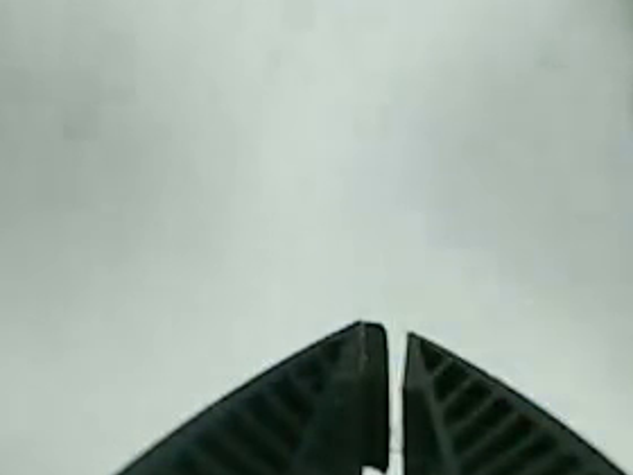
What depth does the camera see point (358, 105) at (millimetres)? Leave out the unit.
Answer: 200
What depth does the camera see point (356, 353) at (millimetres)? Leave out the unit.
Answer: 125
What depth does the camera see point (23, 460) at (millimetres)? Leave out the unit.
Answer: 188
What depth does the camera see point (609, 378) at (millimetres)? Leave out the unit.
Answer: 198
